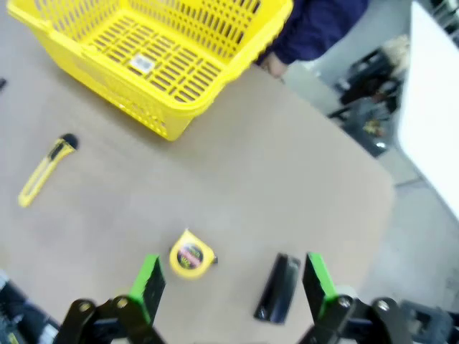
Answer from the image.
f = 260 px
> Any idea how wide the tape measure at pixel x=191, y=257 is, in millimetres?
60
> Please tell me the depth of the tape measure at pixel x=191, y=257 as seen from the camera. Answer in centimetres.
36.2
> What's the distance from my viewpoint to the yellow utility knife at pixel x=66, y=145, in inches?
14.0
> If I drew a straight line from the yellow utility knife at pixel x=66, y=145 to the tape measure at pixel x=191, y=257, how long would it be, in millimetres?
265
